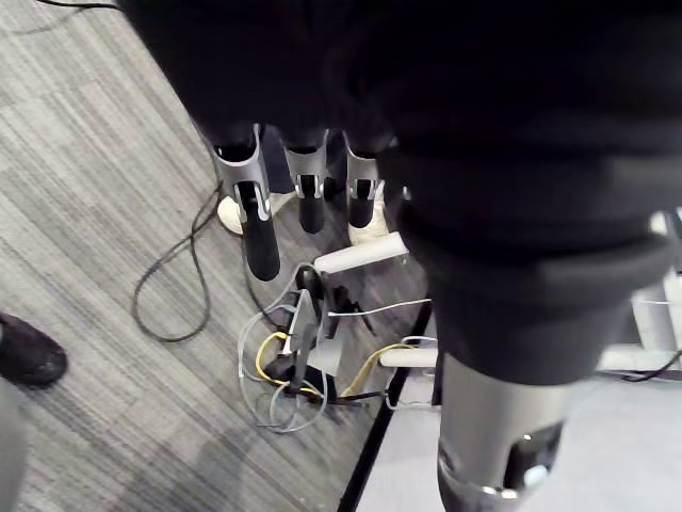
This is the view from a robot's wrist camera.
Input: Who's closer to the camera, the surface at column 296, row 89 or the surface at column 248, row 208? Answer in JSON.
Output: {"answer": "surface at column 296, row 89"}
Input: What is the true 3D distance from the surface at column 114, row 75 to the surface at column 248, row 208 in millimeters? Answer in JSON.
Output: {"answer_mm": 759}
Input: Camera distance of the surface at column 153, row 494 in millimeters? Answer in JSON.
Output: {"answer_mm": 553}
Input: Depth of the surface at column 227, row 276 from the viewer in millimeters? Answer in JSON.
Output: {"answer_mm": 725}
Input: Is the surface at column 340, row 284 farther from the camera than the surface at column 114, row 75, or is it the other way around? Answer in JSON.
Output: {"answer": "surface at column 340, row 284"}
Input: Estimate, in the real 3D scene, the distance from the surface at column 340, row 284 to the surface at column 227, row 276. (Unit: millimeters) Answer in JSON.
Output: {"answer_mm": 358}
